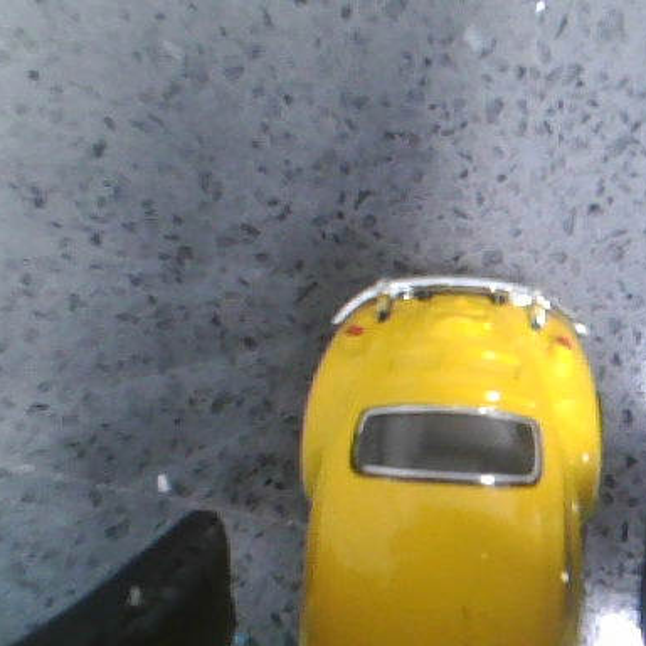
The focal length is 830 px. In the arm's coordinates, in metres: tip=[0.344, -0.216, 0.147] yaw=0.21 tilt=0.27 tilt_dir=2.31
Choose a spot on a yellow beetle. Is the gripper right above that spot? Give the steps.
Yellow beetle: at (451, 444)
Spot straight below the gripper: (425, 605)
Error right in the image ≈ 0.002 m
Error up in the image ≈ 0.023 m
Image right, in the arm's axes = (cos(yaw), sin(yaw)) = (cos(0.21), sin(0.21)) = (0.978, 0.208)
Image up, in the arm's axes = (-sin(yaw), cos(yaw)) = (-0.208, 0.978)
Move = error right * image right + error up * image up = 0.002 * (0.978, 0.208) + 0.023 * (-0.208, 0.978) = (-0.003, 0.023) m
Goal = tip + move = (0.344, -0.216) + (-0.003, 0.023) = (0.341, -0.193) m
Distance to move = sqrt((-0.003)^2 + 0.023^2) = 0.023 m
Lined up (within 0.02 m)? 0.023 >= 0.02, so no
